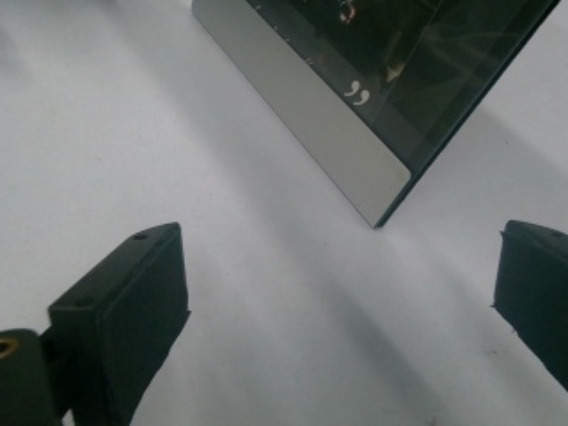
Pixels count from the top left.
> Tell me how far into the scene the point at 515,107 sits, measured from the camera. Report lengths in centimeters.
20.0
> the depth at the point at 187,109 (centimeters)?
16.8
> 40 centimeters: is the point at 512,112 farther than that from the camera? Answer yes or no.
No.
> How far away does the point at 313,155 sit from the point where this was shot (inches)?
6.3
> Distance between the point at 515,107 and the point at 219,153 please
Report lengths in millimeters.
161
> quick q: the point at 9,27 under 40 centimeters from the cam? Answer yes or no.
Yes.
